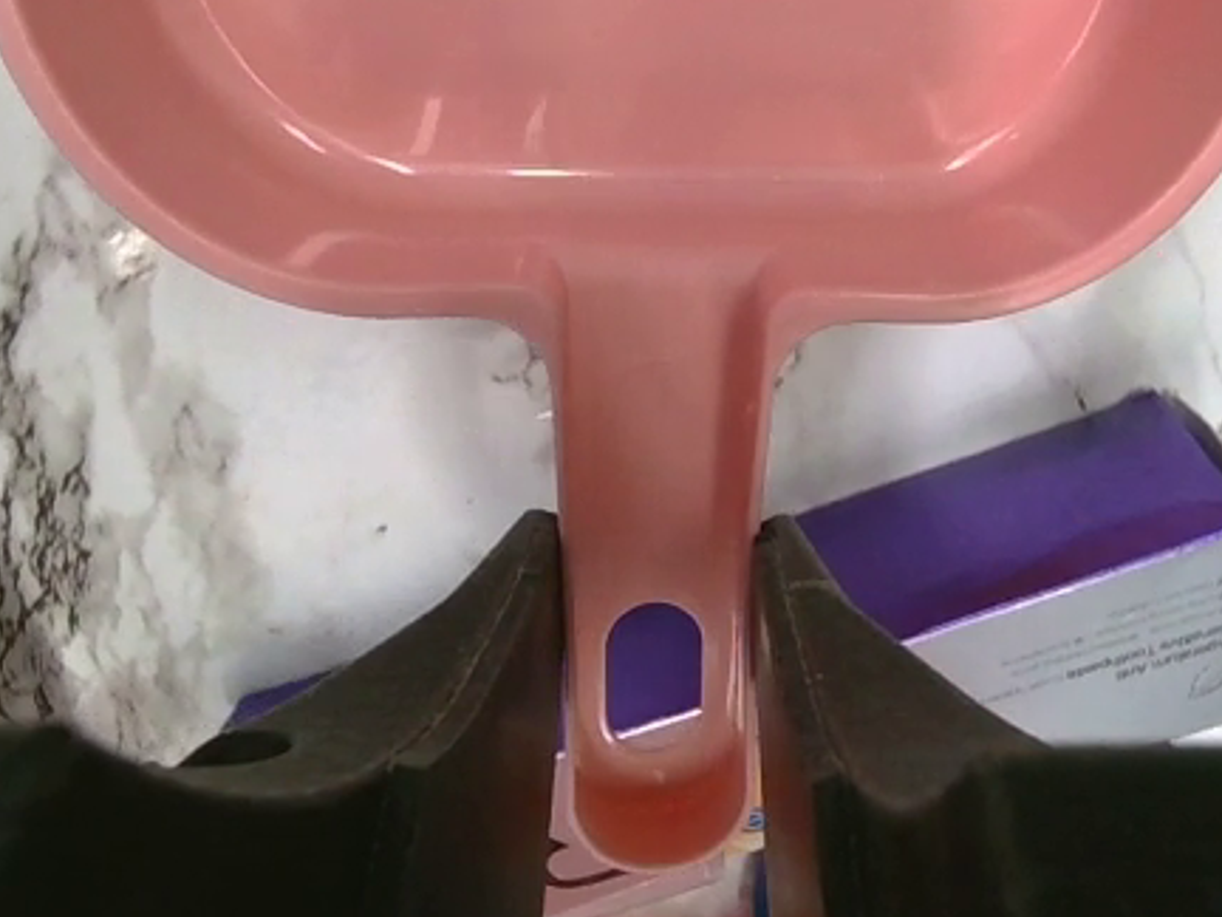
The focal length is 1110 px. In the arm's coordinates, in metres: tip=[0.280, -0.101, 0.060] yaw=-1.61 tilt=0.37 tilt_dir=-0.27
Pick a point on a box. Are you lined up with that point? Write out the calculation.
Box: pixel (1073, 570)
Where the gripper would land: (664, 540)
Gap right in the picture ≈ 0.065 m
Gap up in the picture ≈ -0.020 m
Picture right, in the arm's axes = (cos(yaw), sin(yaw)) = (cos(-1.61), sin(-1.61)) = (-0.039, -0.999)
Picture up, in the arm's axes = (-sin(yaw), cos(yaw)) = (0.999, -0.039)
Move = gap right × picture right + gap up × picture up = 0.065 × (-0.039, -0.999) + (-0.020) × (0.999, -0.039) = (-0.023, -0.064) m
New position = tip + move = (0.280, -0.101) + (-0.023, -0.064) = (0.257, -0.165) m
Distance to move = √((-0.023)² + (-0.064)²) = 0.068 m
Lined up (within 0.02 m)? 0.068 ≥ 0.02, so no
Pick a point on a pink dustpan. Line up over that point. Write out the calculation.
Pink dustpan: pixel (668, 41)
Where the gripper would land: (664, 540)
Gap right in the picture ≈ 0.004 m
Gap up in the picture ≈ 0.059 m
Picture right, in the arm's axes = (cos(yaw), sin(yaw)) = (cos(-1.61), sin(-1.61)) = (-0.039, -0.999)
Picture up, in the arm's axes = (-sin(yaw), cos(yaw)) = (0.999, -0.039)
Move = gap right × picture right + gap up × picture up = 0.004 × (-0.039, -0.999) + 0.059 × (0.999, -0.039) = (0.059, -0.006) m
New position = tip + move = (0.280, -0.101) + (0.059, -0.006) = (0.339, -0.107) m
Distance to move = √(0.059² + (-0.006)²) = 0.059 m
Lined up before the move (within 0.02 m)? 0.059 ≥ 0.02, so no
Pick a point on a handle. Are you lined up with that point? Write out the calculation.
Handle: pixel (663, 375)
Where the gripper would land: (664, 540)
Gap right in the picture ≈ 0.001 m
Gap up in the picture ≈ 0.026 m
Picture right, in the arm's axes = (cos(yaw), sin(yaw)) = (cos(-1.61), sin(-1.61)) = (-0.039, -0.999)
Picture up, in the arm's axes = (-sin(yaw), cos(yaw)) = (0.999, -0.039)
Move = gap right × picture right + gap up × picture up = 0.001 × (-0.039, -0.999) + 0.026 × (0.999, -0.039) = (0.026, -0.002) m
New position = tip + move = (0.280, -0.101) + (0.026, -0.002) = (0.306, -0.103) m
Distance to move = √(0.026² + (-0.002)²) = 0.026 m
Lined up (within 0.02 m)? 0.026 ≥ 0.02, so no
